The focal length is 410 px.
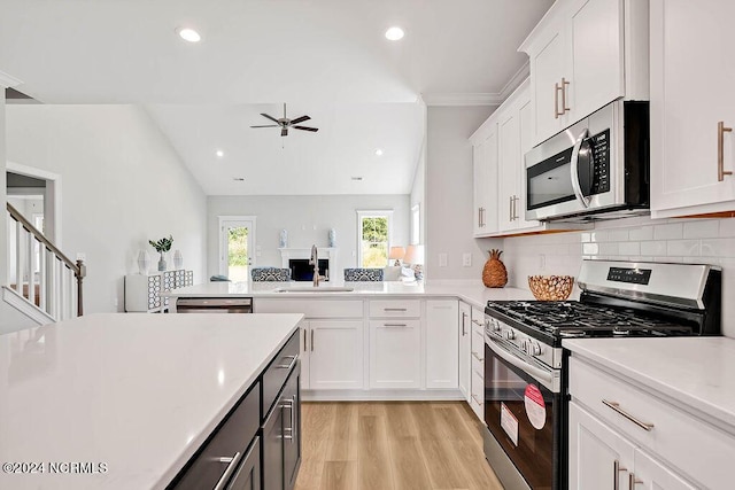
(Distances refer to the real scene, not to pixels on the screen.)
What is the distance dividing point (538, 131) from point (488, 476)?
1856mm

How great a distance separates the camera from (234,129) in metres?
7.42

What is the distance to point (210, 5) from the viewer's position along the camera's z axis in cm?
249

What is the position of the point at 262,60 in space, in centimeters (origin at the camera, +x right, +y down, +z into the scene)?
(-80, -140, 310)

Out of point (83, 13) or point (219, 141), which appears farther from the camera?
point (219, 141)

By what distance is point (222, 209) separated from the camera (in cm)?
994

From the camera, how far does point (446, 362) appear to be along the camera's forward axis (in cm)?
318

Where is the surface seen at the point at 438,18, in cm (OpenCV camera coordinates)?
(45, -145, 261)

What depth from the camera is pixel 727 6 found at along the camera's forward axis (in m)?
1.12

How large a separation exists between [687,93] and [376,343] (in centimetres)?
247

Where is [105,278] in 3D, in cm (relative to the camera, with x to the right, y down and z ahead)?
(-384, 49, 598)

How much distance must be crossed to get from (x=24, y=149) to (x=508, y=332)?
5529 millimetres

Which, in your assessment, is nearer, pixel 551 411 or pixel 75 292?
pixel 551 411

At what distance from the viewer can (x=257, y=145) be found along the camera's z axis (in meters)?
7.91

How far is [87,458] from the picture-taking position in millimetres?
597

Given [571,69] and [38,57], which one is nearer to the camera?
[571,69]

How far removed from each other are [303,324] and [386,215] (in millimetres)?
6973

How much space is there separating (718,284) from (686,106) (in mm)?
646

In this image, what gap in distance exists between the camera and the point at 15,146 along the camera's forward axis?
179 inches

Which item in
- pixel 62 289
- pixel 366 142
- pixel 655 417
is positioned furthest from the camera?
pixel 366 142

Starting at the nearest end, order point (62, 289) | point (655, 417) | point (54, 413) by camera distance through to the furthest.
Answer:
point (54, 413) < point (655, 417) < point (62, 289)

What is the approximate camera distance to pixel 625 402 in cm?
110

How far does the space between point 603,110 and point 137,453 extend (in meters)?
1.80
